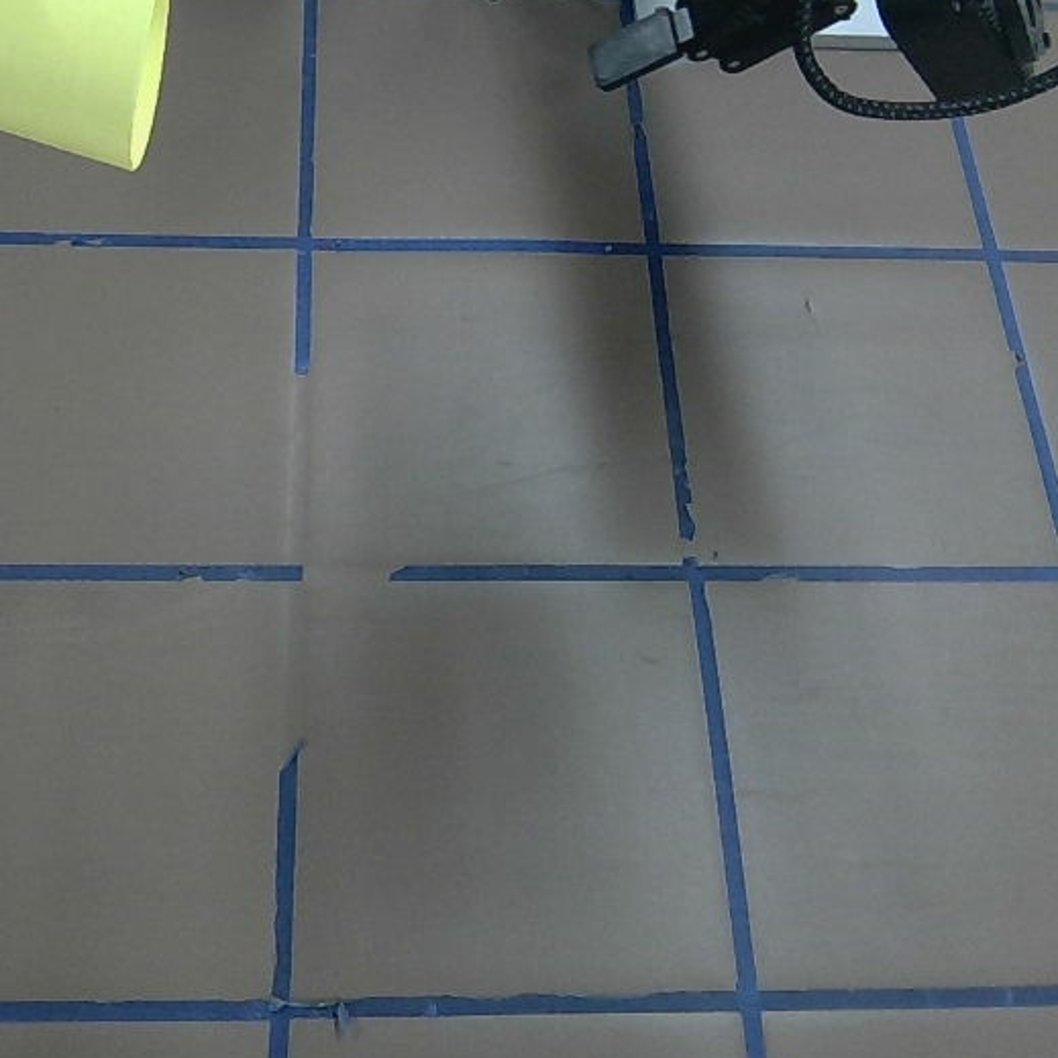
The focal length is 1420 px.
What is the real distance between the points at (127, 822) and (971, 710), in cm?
48.7
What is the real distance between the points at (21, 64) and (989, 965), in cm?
67.3
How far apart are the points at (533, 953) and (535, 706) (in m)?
0.133
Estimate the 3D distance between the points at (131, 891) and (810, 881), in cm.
36.8
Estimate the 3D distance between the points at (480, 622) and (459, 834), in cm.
12.2
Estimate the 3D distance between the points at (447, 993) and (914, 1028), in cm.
24.4
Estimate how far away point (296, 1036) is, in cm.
72.4
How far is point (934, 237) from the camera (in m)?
0.992
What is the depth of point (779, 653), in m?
0.840
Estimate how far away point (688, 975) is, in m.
0.748
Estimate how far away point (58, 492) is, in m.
0.872
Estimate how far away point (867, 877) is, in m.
0.777
